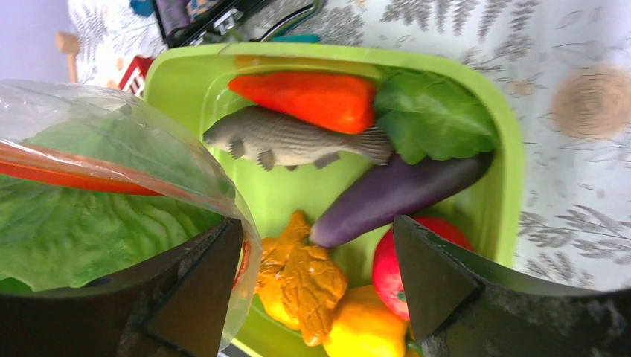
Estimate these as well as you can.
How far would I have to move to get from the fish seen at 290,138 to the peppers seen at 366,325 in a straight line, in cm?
Around 17.1 centimeters

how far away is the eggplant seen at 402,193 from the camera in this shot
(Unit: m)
Around 0.235 meters

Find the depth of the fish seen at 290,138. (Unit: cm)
Around 29.7 centimeters

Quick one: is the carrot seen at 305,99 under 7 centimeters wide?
Yes

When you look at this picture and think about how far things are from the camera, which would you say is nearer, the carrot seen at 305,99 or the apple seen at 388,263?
The apple

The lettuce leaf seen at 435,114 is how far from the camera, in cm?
Around 21.0 centimeters

